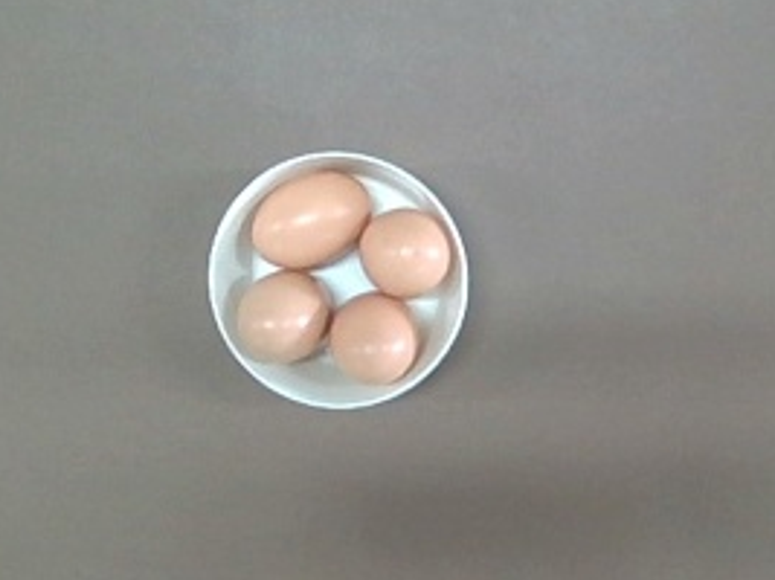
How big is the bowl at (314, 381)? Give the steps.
Real size ≈ 12.0 cm
Opposite edges: (338, 152), (338, 407)
Size in pixels = 407 − 152 = 255 px
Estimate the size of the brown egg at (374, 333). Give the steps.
Real size ≈ 4.2 cm
Opposite edges: (374, 294), (374, 384)
Size in pixels = 384 − 294 = 90 px
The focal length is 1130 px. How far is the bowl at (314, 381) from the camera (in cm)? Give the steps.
Distance from the camera = focal length × real size ÷ size in pixels = 1130 × 12.0 ÷ 255 = 53.2 cm
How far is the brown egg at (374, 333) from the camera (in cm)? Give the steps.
Distance from the camera = focal length × real size ÷ size in pixels = 1130 × 4.2 ÷ 90 = 52.7 cm
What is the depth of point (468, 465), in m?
0.58
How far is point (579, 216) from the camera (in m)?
0.56
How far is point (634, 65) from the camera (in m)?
0.54
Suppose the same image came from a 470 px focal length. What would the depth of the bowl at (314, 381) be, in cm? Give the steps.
Distance from the camera = focal length × real size ÷ size in pixels = 470 × 12.0 ÷ 255 = 22.1 cm
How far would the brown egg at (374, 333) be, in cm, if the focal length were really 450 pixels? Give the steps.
Distance from the camera = focal length × real size ÷ size in pixels = 450 × 4.2 ÷ 90 = 21.0 cm
